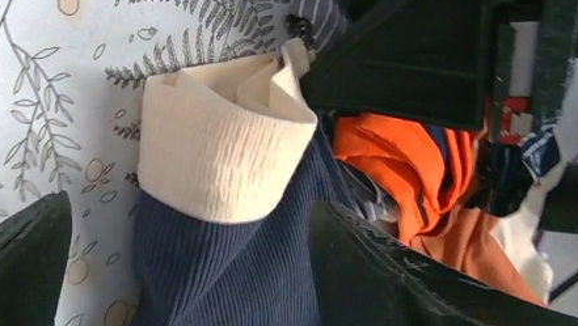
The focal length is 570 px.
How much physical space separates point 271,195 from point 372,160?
110mm

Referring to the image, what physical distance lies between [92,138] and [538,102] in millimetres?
157

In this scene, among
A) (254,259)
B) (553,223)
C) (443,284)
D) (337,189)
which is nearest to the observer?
(443,284)

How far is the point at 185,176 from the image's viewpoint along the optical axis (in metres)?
0.174

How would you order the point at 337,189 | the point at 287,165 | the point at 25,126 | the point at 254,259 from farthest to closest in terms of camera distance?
the point at 337,189 > the point at 254,259 > the point at 287,165 > the point at 25,126

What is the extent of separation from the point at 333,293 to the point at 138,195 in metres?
0.095

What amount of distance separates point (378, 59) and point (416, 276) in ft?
0.518

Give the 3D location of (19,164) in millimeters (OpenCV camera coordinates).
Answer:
(-82, 1, 160)

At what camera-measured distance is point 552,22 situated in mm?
197

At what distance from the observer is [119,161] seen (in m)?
0.192

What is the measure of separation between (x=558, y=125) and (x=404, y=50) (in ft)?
1.603

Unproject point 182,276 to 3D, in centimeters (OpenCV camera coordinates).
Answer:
(-3.5, 3.7, 18.1)

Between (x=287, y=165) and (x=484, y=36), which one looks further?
(x=484, y=36)

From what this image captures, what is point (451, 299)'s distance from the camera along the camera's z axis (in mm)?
86

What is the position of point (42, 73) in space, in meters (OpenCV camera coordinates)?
(-0.077, -0.028, 0.166)

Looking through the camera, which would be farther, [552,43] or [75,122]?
[552,43]

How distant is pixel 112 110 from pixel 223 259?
6.4 centimetres

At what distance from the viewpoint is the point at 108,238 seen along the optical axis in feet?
0.620

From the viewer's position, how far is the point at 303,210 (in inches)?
10.29

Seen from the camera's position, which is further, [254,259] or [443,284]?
[254,259]

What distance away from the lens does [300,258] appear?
25.8 cm

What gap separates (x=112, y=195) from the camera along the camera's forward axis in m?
0.190

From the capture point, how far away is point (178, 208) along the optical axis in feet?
0.578
